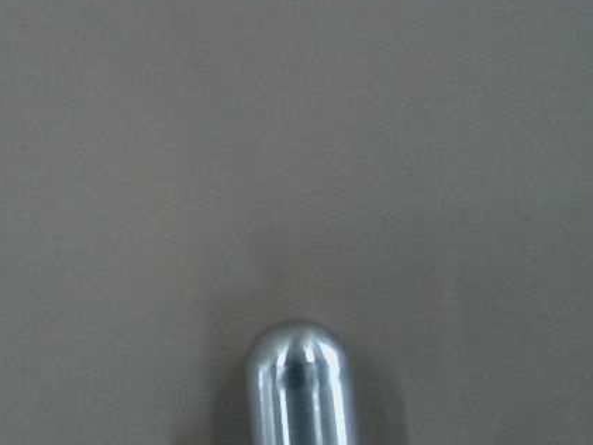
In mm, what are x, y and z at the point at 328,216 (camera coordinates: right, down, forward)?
(8, -2, 168)

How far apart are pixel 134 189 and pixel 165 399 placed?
0.054 metres

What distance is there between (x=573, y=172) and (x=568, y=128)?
0.037ft

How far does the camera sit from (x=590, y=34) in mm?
172

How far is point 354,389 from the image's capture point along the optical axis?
167 mm

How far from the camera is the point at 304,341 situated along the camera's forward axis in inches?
6.27

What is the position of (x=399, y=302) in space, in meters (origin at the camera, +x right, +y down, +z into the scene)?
(0.026, 0.020, 0.168)

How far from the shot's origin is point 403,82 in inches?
6.66

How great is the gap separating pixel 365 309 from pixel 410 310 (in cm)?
1.1

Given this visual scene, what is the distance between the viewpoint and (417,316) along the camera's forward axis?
169mm

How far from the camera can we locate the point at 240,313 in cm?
16.6

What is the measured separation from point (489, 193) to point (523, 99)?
0.026 metres

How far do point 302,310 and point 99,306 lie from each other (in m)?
0.051

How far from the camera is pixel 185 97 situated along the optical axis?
0.166m

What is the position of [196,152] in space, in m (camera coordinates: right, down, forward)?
(-0.026, -0.018, 0.166)

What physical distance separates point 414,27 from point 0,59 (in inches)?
4.24

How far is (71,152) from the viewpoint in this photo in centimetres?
16.4

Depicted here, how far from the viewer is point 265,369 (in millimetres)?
159
